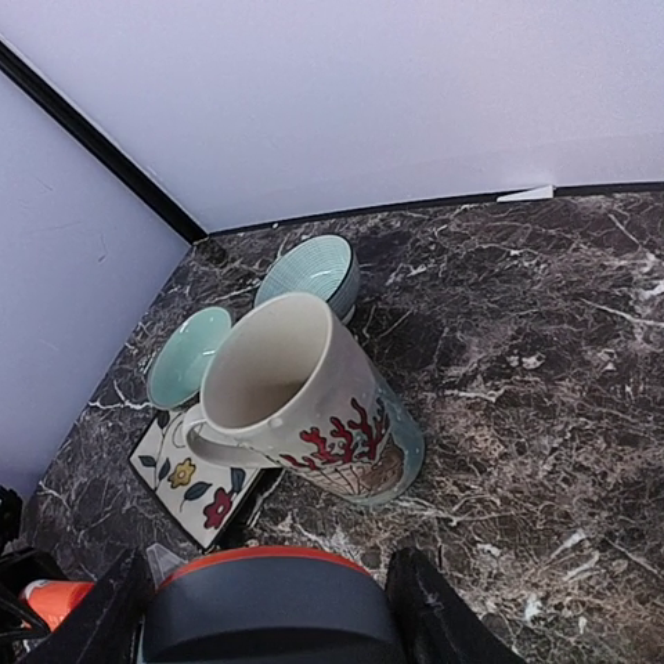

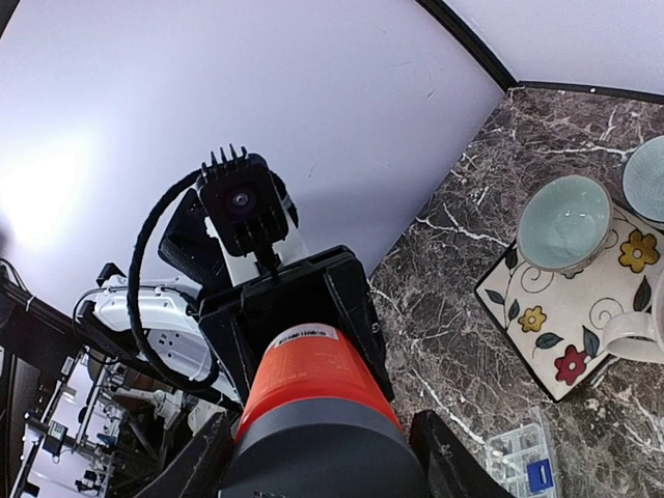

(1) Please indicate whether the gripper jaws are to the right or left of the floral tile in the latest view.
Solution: left
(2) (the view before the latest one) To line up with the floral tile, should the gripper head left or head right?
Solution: left
